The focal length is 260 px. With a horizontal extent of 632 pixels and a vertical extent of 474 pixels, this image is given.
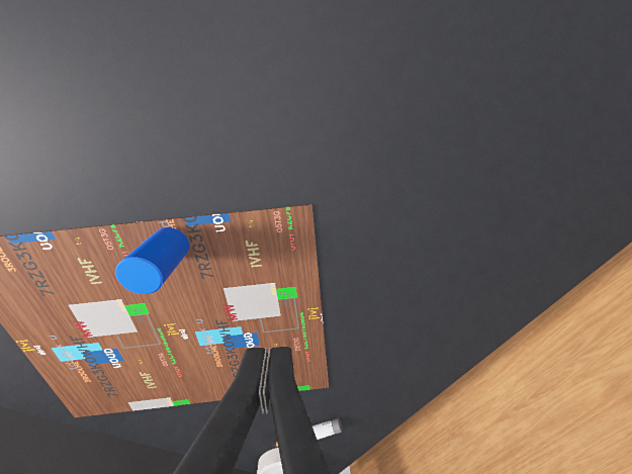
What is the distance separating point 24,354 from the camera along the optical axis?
11.78 inches

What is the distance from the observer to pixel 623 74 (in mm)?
218

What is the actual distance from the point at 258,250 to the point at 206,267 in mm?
57

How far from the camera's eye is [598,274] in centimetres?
37.9

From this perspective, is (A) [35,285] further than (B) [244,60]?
Yes

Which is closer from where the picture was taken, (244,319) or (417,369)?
(244,319)

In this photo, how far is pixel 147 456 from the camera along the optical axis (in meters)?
0.509

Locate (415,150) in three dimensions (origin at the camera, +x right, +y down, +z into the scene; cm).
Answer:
(8.9, -7.8, 23.2)

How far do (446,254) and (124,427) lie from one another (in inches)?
19.18

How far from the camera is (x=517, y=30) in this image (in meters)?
0.199

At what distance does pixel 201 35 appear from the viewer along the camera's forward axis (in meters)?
0.187

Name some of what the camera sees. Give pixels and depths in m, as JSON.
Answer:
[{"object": "marker", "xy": [325, 429], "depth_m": 0.381}, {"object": "cylinder", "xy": [153, 261], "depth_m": 0.197}]

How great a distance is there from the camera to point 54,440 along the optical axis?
0.454 meters

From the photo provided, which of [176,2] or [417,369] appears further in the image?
[417,369]

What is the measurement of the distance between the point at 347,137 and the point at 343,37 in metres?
0.071

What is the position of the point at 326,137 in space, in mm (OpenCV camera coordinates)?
(9, -85, 222)

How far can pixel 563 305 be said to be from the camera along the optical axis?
394mm

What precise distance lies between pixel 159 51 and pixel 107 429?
1.567 ft
